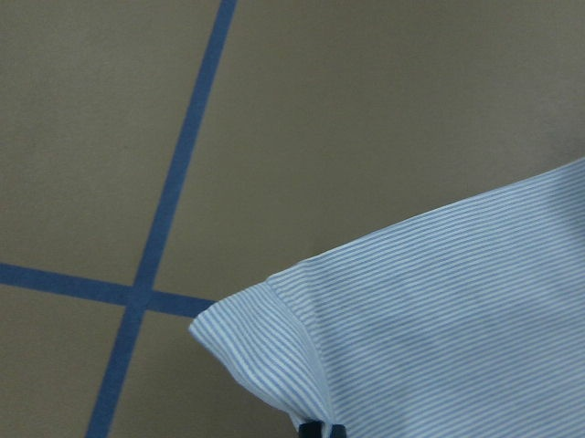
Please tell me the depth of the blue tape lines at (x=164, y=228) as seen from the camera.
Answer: 22.5cm
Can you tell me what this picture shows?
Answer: A pale bluish-white cloth lies on a plain brownish surface marked with crossing dark blue lines.
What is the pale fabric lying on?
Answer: It is lying on a brownish surface with dark blue lines.
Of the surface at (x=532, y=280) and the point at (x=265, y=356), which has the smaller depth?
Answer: the point at (x=265, y=356)
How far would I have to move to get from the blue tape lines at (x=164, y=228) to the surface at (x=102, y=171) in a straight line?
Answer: 4.9cm
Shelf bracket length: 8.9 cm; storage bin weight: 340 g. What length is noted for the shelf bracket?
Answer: The shelf bracket's length is noted as 8.9 cm.
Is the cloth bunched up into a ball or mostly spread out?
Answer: It is mostly spread out, with a raised fold near one corner.
